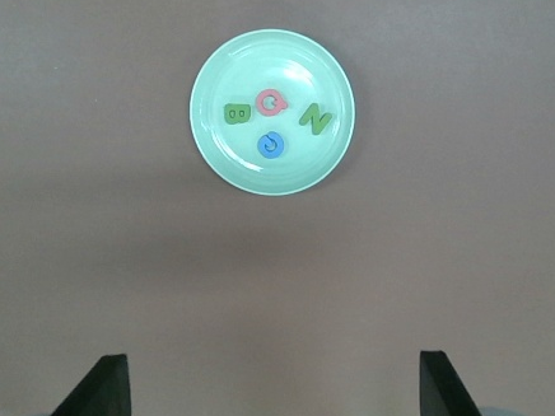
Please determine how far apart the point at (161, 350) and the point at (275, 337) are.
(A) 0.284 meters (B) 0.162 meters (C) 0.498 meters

B

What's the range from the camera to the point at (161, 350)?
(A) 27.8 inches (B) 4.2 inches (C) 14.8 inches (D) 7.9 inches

A

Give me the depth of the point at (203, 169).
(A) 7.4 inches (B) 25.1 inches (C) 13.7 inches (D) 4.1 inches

B

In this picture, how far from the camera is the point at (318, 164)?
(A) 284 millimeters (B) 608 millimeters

B

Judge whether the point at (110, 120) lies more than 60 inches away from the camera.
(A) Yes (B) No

B

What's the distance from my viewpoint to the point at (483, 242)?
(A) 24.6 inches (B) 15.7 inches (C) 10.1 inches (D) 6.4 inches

A

